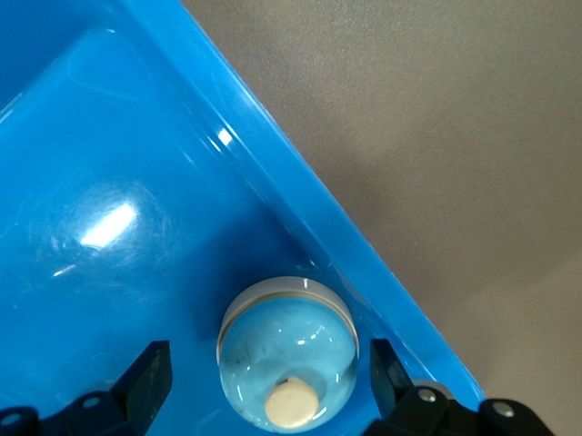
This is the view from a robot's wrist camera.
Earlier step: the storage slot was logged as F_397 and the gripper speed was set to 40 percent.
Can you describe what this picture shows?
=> A glossy blue tray or bin holds a round light-blue object with a pale rim and a cream knob, with black gripper fingers at the bottom edge and a plain grey-brown surface beside it.
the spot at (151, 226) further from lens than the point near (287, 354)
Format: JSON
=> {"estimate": true}
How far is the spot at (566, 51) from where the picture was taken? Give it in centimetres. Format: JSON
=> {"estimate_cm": 14.1}
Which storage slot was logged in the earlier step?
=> The storage slot was logged as F_397.
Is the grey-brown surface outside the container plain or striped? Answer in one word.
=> Plain
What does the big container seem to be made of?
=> It seems to be made of shiny plastic.
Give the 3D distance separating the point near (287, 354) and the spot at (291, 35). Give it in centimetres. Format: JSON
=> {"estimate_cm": 12.2}
